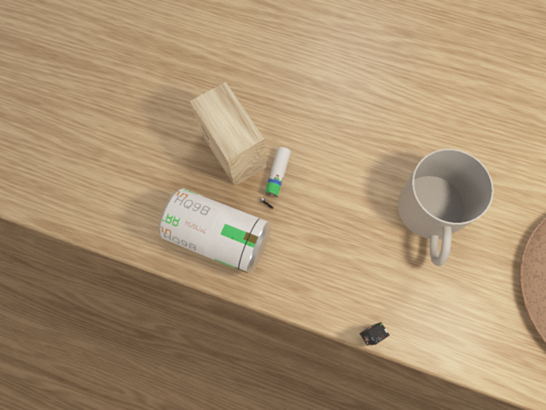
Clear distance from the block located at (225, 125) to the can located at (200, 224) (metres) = 0.038
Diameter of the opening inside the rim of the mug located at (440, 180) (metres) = 0.087
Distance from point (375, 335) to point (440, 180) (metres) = 0.230
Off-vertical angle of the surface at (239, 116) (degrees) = 90
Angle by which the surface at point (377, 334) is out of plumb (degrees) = 90
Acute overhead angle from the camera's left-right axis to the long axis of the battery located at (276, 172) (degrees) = 75
